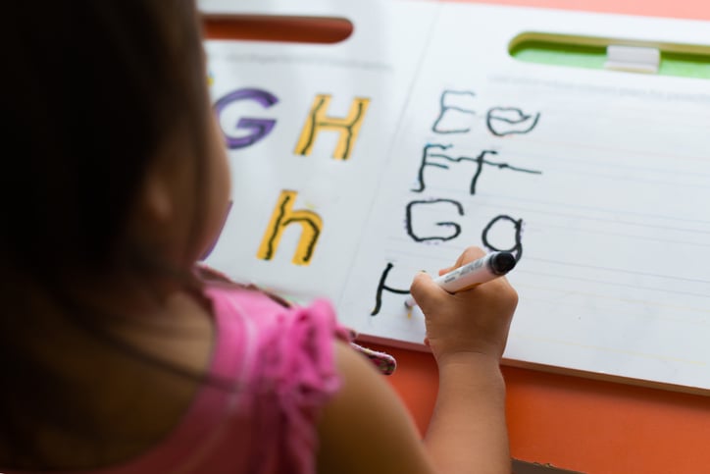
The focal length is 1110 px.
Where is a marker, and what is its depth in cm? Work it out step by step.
Pixel: (473, 274)
Endpoints: (404, 301), (514, 257)
Apparent size = sqrt((514 - 404)**2 + (301 - 257)**2) = 118 px
Physical size ~ 8.0 cm
Distance from the camera = focal length * physical size / apparent size = 1110 * 8.0 / 118 = 75.3 cm
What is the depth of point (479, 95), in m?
0.95
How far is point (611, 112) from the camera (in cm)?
90.5
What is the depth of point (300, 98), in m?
0.98
